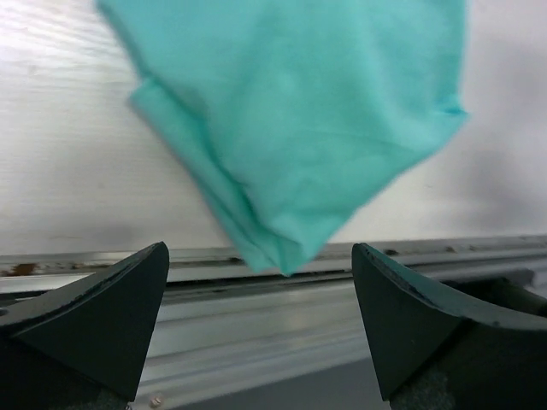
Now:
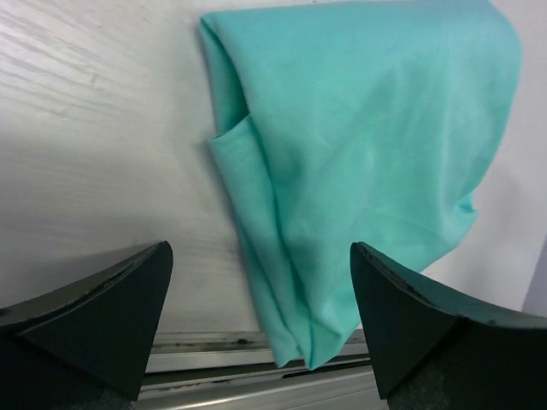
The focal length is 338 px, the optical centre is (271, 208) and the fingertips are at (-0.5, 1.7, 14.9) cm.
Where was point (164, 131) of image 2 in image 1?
[98, 96]
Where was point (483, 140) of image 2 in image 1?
[437, 35]
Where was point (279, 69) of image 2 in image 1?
[162, 26]
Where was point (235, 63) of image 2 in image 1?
[128, 30]
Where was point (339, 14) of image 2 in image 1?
out of view
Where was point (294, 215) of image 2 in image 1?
[221, 146]
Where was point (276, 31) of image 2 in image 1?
out of view
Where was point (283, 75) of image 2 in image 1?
[165, 30]
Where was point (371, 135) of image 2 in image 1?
[279, 60]
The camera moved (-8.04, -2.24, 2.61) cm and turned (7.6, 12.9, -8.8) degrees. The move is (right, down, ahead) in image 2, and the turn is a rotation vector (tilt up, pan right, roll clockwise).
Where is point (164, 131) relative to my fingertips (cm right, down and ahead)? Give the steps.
Same point in image 1: (98, 96)
Lens distortion: small
Without the rotation = (98, 96) rotated by (-7.6, -12.9, 8.8) degrees = (18, 98)
Disparity in x = 18 − 164 = -146 px
Pixels from centre = 18 − 271 = -253 px
Depth = (focal length × move right − pixels from centre × move ahead) / disparity = (338 × (-8.04) − (-253) × 2.61) / (-146) = (-2717.52 − (-660.33)) / (-146) = -2057.19 / (-146) = 14.1 cm
Right of the camera = (x − centre x) × depth / focal length = (164 − 271) × 14.1 / 338 = -4.5 cm
Down from the camera = (y − centre y) × depth / focal length = (131 − 208) × 14.1 / 338 = -3.2 cm
From the fingertips = (right, down, depth) − fingertips = (-4.5, -3.2, 14.1) − (-0.5, 1.7, 14.9) = (-4.0, -4.9, -0.8) cm
Between the fingers? no
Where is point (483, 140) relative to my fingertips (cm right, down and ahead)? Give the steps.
Same point in image 1: (437, 35)
Lens distortion: small
Without the rotation = (437, 35) rotated by (-7.6, -12.9, 8.8) degrees = (363, 118)
Disparity in x = 363 − 483 = -120 px
Pixels from centre = 363 − 271 = 92 px
Depth = (focal length × move right − pixels from centre × move ahead) / disparity = (338 × (-8.04) − 92 × 2.61) / (-120) = (-2717.52 − 240.12) / (-120) = -2957.64 / (-120) = 24.6 cm
Right of the camera ≈ 15.6 cm
Down from the camera ≈ -5.1 cm
From the fingertips = (right, down, depth) − fingertips = (15.6, -5.1, 24.6) − (-0.5, 1.7, 14.9) = (16.1, -6.8, 9.7) cm
Between the fingers? no
